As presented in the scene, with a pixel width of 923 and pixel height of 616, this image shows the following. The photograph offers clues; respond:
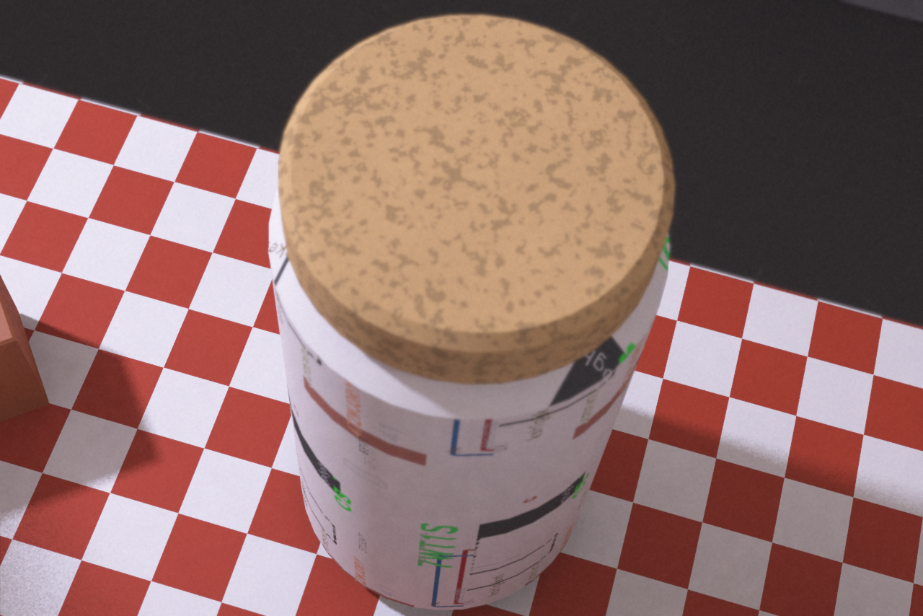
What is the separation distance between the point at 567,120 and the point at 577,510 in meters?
0.105

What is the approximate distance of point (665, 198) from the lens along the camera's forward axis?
20.7 cm

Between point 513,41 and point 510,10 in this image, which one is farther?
point 510,10

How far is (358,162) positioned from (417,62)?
0.020 metres

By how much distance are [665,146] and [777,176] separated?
125.0 centimetres

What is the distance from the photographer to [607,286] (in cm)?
19.9

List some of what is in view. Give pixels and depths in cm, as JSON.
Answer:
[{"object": "jar", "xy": [463, 296], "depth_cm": 19.8}]

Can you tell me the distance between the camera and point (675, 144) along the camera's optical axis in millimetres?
1436

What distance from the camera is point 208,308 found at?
341 millimetres

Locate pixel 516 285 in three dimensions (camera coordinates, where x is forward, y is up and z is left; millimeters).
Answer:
(199, 3, -8)

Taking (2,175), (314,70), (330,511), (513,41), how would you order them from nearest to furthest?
(513,41) < (330,511) < (2,175) < (314,70)

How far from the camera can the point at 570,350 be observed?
0.666 feet

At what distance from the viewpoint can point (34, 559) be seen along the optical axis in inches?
12.24

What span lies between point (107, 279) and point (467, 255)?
167mm

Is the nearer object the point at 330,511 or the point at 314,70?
the point at 330,511

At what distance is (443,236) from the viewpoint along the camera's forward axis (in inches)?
7.95

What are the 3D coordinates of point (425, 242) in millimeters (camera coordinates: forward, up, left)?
(201, 9, 5)

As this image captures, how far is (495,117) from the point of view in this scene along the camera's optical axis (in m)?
0.212
